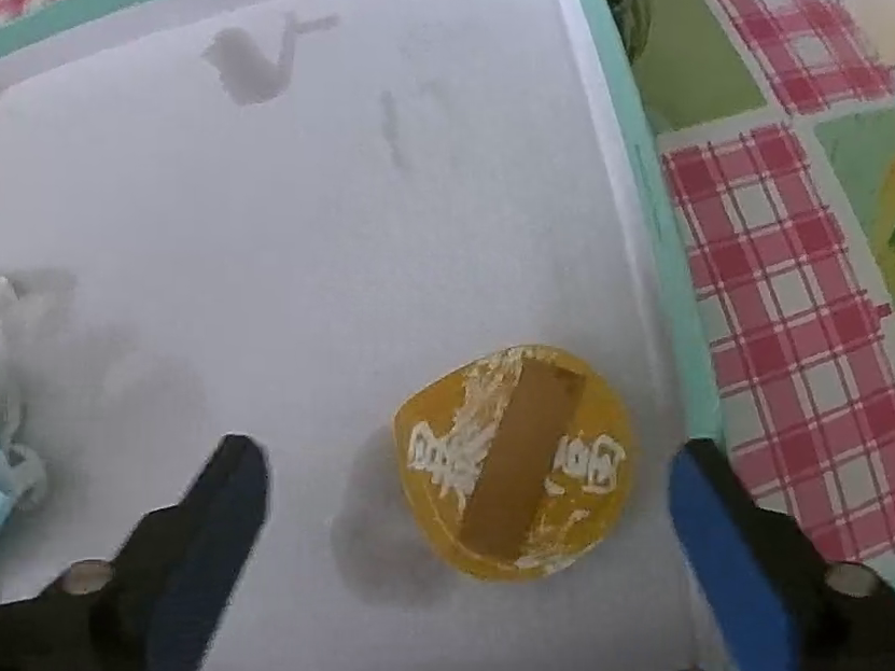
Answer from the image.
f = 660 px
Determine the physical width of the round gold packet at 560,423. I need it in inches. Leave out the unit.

2.0

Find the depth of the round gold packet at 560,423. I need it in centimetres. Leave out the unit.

13.7

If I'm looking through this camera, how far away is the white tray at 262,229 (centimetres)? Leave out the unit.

18.3

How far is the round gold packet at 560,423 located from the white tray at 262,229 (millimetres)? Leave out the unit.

101

